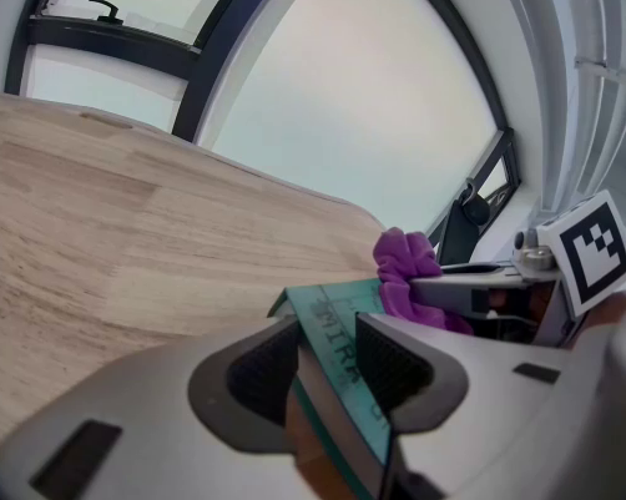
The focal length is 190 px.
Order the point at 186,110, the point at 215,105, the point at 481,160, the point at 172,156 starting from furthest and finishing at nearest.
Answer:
the point at 481,160 → the point at 215,105 → the point at 186,110 → the point at 172,156

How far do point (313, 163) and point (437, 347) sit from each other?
31.90 inches

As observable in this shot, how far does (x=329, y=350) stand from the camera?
97 mm

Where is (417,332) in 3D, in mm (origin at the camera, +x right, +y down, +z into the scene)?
(49, 41, 81)

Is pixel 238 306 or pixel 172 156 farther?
pixel 172 156

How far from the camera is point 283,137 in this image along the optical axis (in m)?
0.65

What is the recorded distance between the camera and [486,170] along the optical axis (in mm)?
957

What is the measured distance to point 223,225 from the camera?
18.4 cm

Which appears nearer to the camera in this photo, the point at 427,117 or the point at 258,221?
the point at 258,221

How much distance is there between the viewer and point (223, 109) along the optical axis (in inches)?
20.63

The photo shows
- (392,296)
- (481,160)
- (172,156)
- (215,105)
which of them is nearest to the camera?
(392,296)

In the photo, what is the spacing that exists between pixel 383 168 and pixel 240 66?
30.37 inches

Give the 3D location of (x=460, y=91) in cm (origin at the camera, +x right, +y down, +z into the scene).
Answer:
(78.1, -81.7, 61.4)

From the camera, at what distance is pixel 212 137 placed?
0.58 metres

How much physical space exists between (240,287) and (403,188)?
3.570ft

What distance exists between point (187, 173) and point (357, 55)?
75.4 centimetres

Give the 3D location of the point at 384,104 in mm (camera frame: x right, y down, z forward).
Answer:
(306, -622, 629)

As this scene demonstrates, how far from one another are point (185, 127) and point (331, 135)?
1.782 feet

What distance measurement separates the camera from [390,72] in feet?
1.76

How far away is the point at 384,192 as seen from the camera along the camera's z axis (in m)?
0.97

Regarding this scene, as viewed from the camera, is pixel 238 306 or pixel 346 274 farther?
pixel 346 274

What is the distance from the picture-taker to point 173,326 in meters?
0.10

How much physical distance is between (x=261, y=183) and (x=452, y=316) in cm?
32.1
